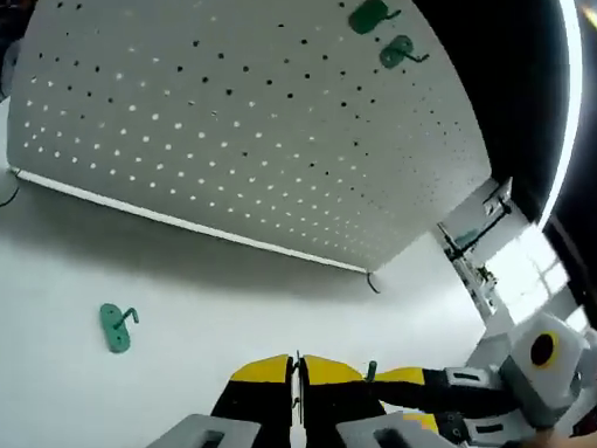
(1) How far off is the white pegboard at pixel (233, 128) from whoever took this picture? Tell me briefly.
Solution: From the lens, the white pegboard at pixel (233, 128) is about 22.5 cm away.
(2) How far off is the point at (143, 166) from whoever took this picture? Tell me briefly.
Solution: From the lens, the point at (143, 166) is about 22.0 cm away.
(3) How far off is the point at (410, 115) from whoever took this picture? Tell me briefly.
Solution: From the lens, the point at (410, 115) is about 26.0 cm away.
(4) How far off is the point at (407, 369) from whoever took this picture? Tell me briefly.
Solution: From the lens, the point at (407, 369) is about 14.4 cm away.
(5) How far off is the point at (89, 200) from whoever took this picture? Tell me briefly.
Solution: From the lens, the point at (89, 200) is about 21.6 cm away.
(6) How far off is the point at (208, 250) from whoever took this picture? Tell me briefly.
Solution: From the lens, the point at (208, 250) is about 30.3 cm away.
